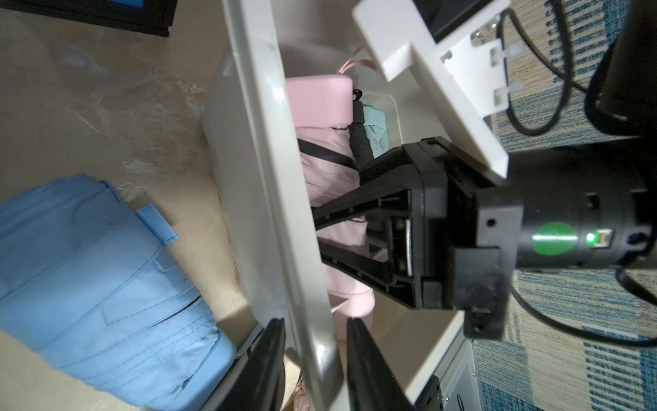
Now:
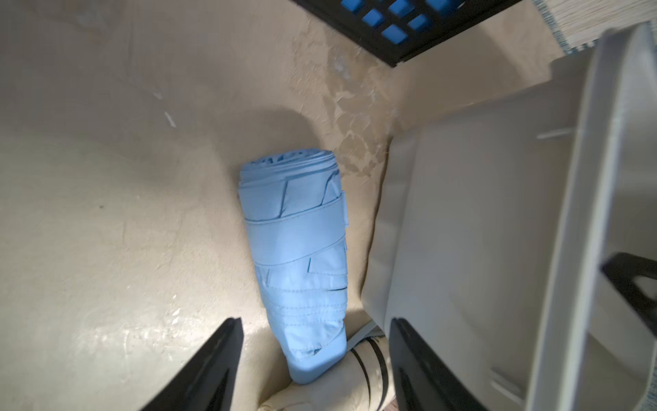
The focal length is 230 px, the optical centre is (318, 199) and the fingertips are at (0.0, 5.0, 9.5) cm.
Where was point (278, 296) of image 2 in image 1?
[78, 370]
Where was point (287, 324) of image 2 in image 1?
[117, 387]
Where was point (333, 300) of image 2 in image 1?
[174, 328]
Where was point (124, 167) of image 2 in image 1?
out of view
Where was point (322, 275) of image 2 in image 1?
[135, 314]
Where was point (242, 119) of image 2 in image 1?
out of view
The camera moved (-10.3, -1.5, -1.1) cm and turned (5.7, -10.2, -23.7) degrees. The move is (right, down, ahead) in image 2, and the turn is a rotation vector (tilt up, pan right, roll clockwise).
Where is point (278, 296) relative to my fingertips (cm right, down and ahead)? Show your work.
In image 1: (78, 370)
Lens distortion: small
With the camera's turn undone = (78, 370) rotated by (-5.7, 10.2, 23.7) degrees = (97, 280)
Disparity in x = 97 - 278 = -181 px
Pixels from centre = 97 - 318 = -221 px
Depth = (focal length × move right - pixels from centre × move ahead) / disparity = (230 × (-10.3) - (-221) × (-1.1)) / (-181) = (-2369 - 243.1) / (-181) = -2612.1 / (-181) = 14.4 cm
Right of the camera ≈ -2.5 cm
Down from the camera ≈ 5.7 cm
From the fingertips = (right, down, depth) - fingertips = (-2.5, 5.7, 14.4) - (0.0, 5.0, 9.5) = (-2.5, 0.7, 4.9) cm
Between the fingers? no
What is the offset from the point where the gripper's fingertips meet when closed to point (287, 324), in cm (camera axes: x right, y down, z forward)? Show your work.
In image 1: (117, 387)
Lens distortion: small
With the camera's turn undone = (117, 387) rotated by (-5.7, 10.2, 23.7) degrees = (115, 311)
Disparity in x = 115 - 287 = -172 px
Pixels from centre = 115 - 318 = -203 px
Depth = (focal length × move right - pixels from centre × move ahead) / disparity = (230 × (-10.3) - (-203) × (-1.1)) / (-172) = (-2369 - 223.3) / (-172) = -2592.3 / (-172) = 15.1 cm
Right of the camera ≈ -2.0 cm
Down from the camera ≈ 7.7 cm
From the fingertips = (right, down, depth) - fingertips = (-2.0, 7.7, 15.1) - (0.0, 5.0, 9.5) = (-2.0, 2.7, 5.6) cm
Between the fingers? no
